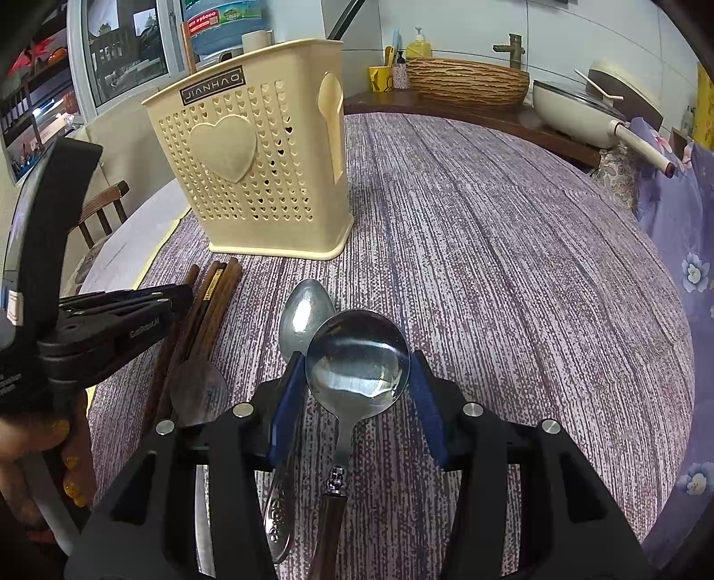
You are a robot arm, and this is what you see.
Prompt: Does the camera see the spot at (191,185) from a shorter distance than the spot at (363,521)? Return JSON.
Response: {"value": false}

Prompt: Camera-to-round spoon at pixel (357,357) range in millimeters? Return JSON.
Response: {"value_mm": 112}

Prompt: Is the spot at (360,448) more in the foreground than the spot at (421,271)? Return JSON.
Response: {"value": true}

